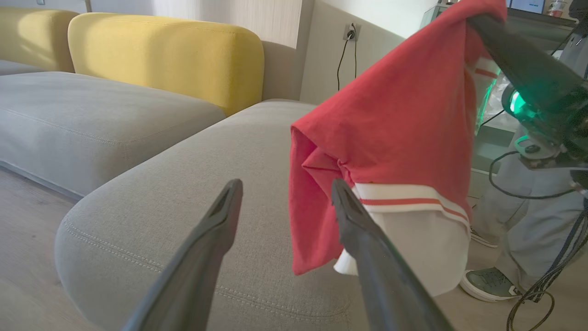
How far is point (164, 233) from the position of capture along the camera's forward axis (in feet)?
1.121

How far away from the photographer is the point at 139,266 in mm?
314

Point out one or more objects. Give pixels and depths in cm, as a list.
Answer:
- garment (390, 124): 12.9 cm
- yellow padded backrest (174, 55): 101.5 cm

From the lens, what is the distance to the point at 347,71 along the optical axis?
1.341 metres

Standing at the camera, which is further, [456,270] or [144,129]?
[144,129]

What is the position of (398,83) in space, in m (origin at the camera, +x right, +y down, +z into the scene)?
(0.060, -0.042, 0.126)

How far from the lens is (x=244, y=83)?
106.1 centimetres

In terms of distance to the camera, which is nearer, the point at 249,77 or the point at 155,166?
the point at 155,166

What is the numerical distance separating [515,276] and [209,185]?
3.032 feet

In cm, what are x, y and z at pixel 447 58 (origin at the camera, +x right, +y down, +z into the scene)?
(9.0, -5.8, 12.7)

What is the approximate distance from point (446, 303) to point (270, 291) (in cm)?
65.1

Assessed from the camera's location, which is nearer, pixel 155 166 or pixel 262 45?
pixel 155 166

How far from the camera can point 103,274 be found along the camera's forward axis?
32.4 centimetres

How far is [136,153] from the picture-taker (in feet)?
2.124

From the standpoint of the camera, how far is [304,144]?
0.476 feet

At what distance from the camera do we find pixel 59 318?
1.602 ft

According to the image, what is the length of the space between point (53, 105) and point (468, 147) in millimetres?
1095

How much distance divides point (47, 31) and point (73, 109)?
98.6 centimetres
